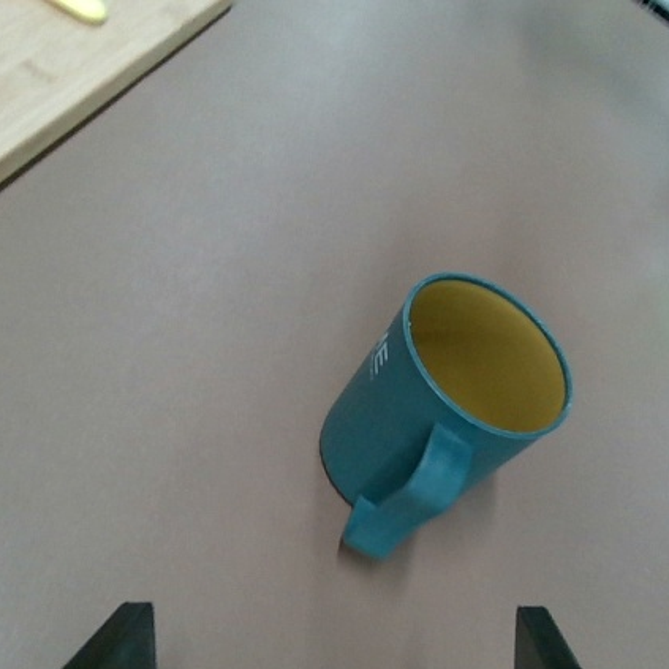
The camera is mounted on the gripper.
> Viewed upside down, would the cup look lower in the photo than the handle?
yes
> Which side edge of the frame is the cup closest to: right or left?
right
> Trimming the image from the bottom edge upward, which of the cup or the handle stays visible longer?
the cup
